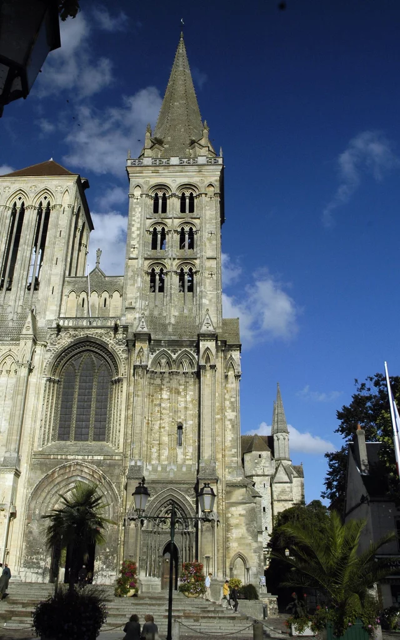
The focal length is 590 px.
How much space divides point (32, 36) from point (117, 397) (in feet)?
89.4

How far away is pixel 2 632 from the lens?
16.8m

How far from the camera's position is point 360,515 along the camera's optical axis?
1210 inches

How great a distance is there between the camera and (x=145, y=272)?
33219 mm

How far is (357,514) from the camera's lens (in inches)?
1238

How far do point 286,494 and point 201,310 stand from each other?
1546 inches

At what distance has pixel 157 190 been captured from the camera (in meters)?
35.8

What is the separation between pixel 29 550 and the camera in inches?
1040

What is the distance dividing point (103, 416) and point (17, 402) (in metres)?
4.23

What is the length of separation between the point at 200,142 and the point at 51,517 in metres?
24.6

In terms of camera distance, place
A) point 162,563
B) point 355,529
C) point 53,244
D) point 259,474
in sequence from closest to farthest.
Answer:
point 355,529 → point 162,563 → point 53,244 → point 259,474

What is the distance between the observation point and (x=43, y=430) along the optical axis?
28.6 metres

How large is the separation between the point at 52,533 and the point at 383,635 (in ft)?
43.6

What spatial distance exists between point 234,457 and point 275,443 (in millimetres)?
43152

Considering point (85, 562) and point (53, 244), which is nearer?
point (85, 562)

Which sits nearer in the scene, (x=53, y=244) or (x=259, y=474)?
(x=53, y=244)

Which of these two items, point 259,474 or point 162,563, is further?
point 259,474

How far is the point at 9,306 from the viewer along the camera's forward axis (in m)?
31.7

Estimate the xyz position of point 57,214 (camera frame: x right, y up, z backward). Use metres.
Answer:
(-8.29, 6.11, -34.06)

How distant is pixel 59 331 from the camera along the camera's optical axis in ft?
100

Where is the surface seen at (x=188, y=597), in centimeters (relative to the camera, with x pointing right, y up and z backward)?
(-46, -1097, -2317)

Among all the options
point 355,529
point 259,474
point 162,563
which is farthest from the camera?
point 259,474

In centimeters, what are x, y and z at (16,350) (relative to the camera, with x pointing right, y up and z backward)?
(-940, -155, -3008)
